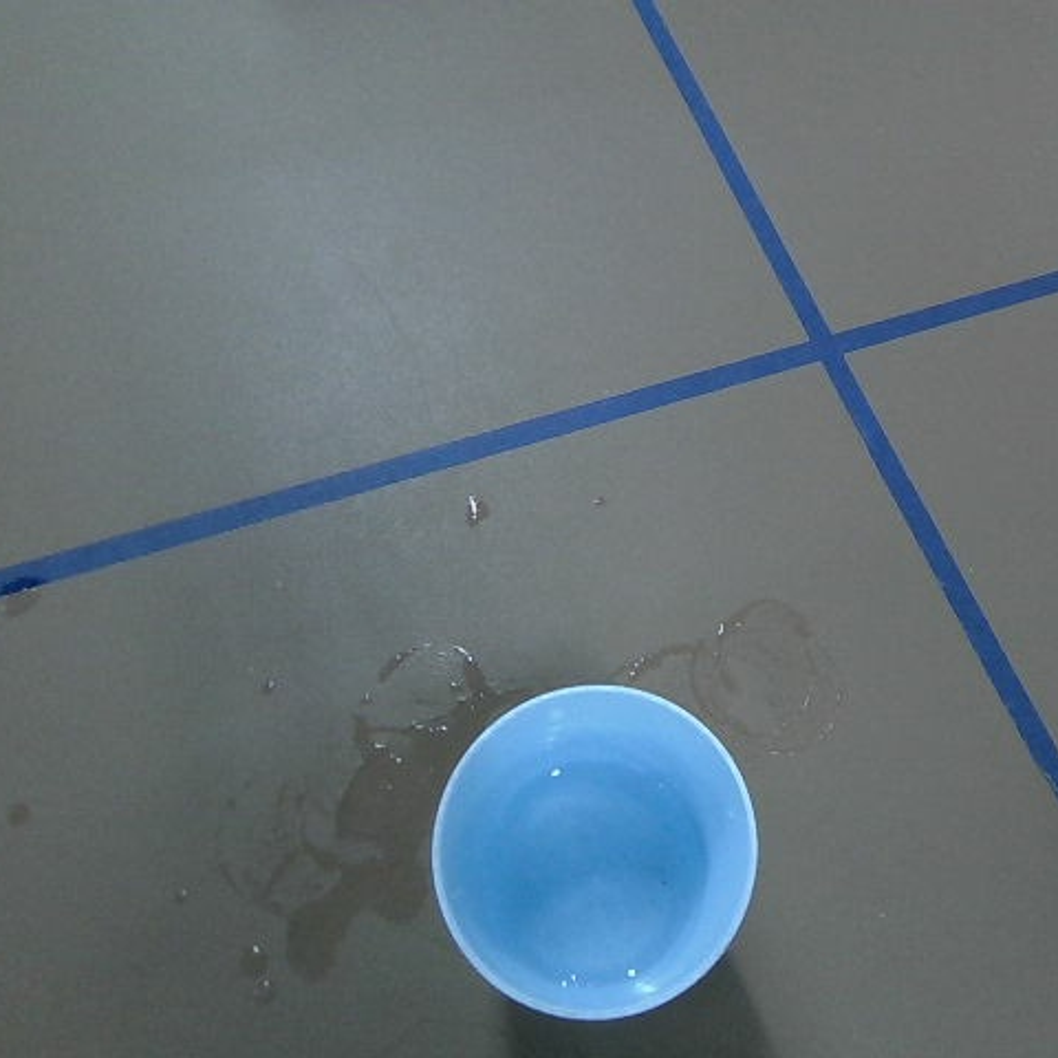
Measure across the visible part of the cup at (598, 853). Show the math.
True size ~ 7.7 cm
Opposite edges: (433, 853), (757, 853)
Size in pixels = 757 - 433 = 324 px
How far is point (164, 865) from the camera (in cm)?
30.8
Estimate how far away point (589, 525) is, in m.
0.371
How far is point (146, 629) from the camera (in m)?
0.338
